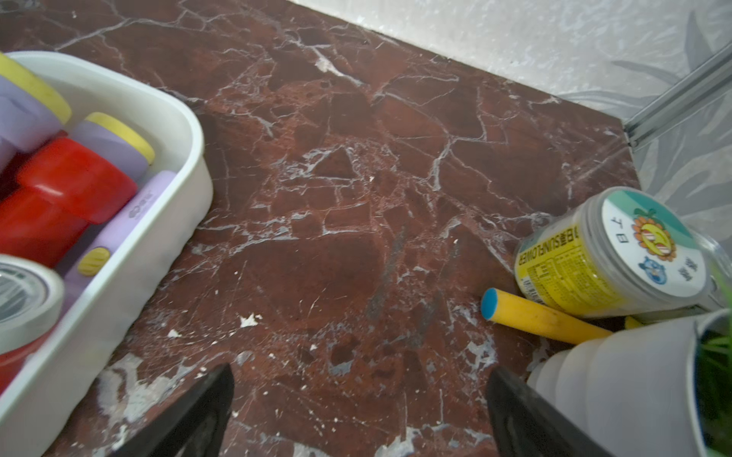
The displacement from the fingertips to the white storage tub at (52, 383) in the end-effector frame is 15.4 cm left, 3.4 cm down and 1.9 cm forward.
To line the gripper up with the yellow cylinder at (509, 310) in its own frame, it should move 12.2 cm right and 5.9 cm down.
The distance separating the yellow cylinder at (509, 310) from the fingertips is 16.7 cm.
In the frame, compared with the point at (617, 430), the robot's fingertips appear higher.
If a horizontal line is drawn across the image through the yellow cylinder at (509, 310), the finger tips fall below it.
